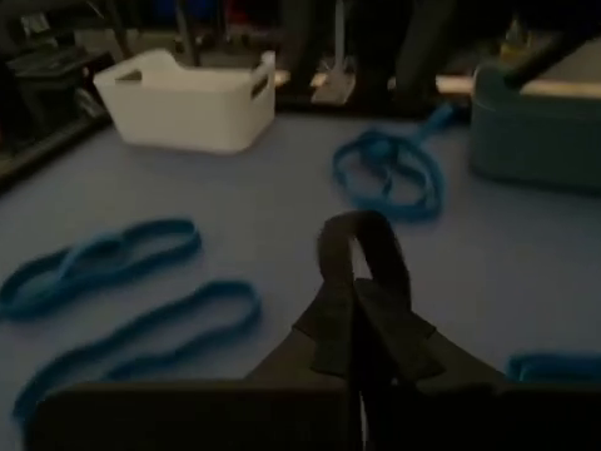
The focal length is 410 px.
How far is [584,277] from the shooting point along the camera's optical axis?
0.29m

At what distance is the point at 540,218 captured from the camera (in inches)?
13.69

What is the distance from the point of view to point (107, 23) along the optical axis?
3.73m

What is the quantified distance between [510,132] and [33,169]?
20.30 inches

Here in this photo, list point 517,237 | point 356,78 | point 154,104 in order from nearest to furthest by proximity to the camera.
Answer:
point 517,237 → point 154,104 → point 356,78

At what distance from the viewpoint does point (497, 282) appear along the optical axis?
292 mm

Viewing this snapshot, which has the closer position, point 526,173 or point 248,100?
point 526,173

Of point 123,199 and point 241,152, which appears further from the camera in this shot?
point 241,152

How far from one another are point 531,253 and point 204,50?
161.58 inches

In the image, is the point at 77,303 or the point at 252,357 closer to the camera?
the point at 252,357

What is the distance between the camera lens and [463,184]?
40.0 cm

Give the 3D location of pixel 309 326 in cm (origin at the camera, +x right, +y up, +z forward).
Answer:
(0.2, -1.9, 7.7)

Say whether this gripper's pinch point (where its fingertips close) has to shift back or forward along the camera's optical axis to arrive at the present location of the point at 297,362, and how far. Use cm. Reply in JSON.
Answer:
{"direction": "back", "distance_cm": 4.6}

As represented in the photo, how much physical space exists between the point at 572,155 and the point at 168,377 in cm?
37.3

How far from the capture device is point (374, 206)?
0.37 meters

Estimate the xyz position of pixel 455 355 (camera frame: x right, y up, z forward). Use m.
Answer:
(0.025, -0.021, 0.065)

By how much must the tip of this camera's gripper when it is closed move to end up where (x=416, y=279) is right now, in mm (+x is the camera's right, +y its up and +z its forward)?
(72, -21, 192)

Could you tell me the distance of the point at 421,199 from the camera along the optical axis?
0.37 metres

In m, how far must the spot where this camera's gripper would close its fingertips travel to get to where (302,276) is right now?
0.21

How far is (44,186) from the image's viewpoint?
45.9cm

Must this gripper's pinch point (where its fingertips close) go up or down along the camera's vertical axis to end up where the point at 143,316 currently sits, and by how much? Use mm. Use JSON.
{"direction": "down", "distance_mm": 41}

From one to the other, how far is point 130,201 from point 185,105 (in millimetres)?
126

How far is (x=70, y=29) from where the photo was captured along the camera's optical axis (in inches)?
139.27

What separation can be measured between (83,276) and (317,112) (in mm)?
375

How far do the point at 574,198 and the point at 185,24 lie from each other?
130.97 inches

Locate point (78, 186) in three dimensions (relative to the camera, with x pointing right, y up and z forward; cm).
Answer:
(-24.3, 4.3, 45.4)

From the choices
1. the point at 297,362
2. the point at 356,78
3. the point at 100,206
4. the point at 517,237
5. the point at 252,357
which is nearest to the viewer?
the point at 297,362
